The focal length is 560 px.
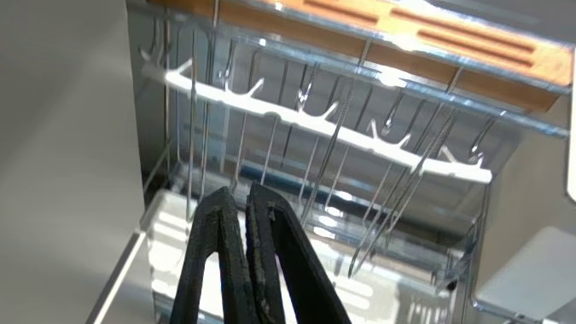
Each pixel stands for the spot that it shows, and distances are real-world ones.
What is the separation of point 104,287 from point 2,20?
29.0 cm

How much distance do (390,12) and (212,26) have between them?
0.493 feet

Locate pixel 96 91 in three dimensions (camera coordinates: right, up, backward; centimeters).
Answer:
(-11.1, 4.1, -31.1)

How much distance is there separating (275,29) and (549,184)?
243 mm

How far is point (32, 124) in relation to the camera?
0.818ft

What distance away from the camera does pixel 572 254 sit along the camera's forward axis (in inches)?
16.82

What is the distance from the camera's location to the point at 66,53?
0.264 meters

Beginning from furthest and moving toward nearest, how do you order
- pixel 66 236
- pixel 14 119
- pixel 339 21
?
1. pixel 339 21
2. pixel 66 236
3. pixel 14 119

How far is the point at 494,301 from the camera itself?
19.79 inches

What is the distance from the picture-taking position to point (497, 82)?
1.532 ft

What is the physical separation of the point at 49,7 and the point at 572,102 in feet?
1.151

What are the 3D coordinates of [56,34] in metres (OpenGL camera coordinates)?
(-0.107, 0.059, -0.250)

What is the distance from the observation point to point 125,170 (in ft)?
1.335

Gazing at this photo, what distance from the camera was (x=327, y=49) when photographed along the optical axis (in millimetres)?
492

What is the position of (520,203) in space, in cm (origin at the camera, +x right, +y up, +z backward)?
(18.2, -3.5, -48.0)

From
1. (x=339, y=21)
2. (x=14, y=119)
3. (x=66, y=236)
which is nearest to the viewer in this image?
(x=14, y=119)

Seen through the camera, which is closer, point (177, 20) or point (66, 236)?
point (66, 236)

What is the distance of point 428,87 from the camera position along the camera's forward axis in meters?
0.488

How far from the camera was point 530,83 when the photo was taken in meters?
0.446

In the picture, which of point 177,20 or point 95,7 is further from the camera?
point 177,20

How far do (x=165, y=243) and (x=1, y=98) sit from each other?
1.796 ft

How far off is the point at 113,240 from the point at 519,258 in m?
0.312

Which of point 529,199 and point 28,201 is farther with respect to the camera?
point 529,199
